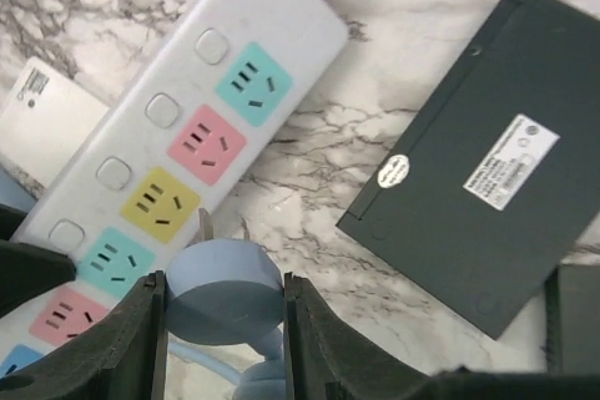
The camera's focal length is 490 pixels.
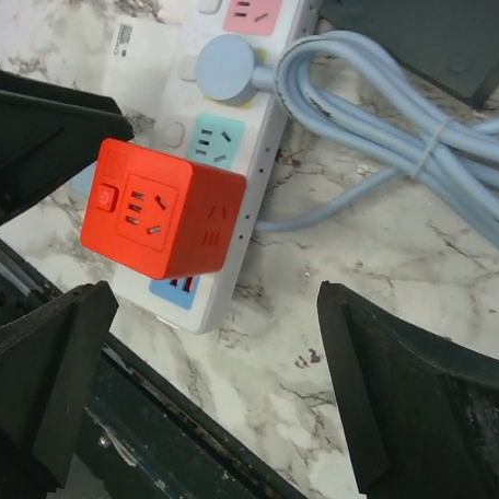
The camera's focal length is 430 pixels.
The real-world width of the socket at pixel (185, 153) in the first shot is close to 0.032 m.
